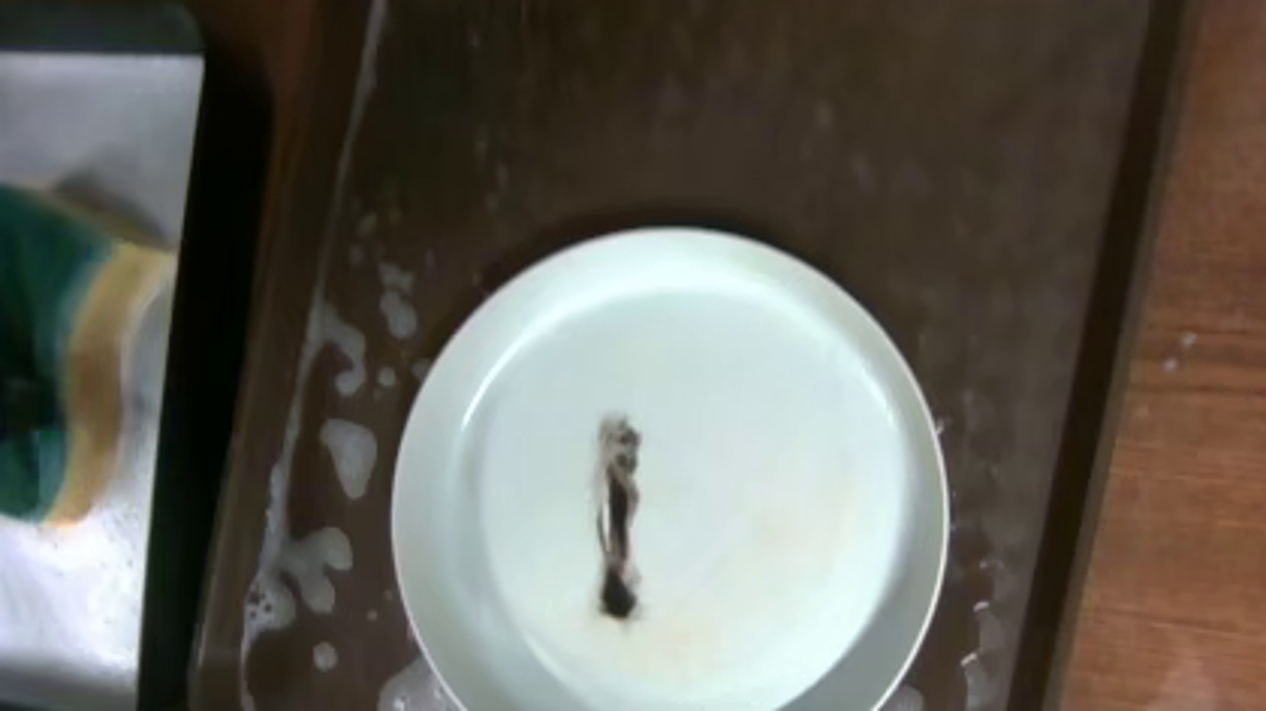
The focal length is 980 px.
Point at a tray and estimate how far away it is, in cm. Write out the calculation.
Location: (887, 109)
Edges: (258, 318), (1091, 473)
Size in the image = √((1091 − 258)² + (473 − 318)²) = 847 px
Physical size ≈ 30.9 cm
Depth = focal length × physical size ÷ size in the image = 980 × 30.9 ÷ 847 = 35.8 cm
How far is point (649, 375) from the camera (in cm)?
34.0
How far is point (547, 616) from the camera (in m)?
0.346
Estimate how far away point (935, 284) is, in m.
0.326
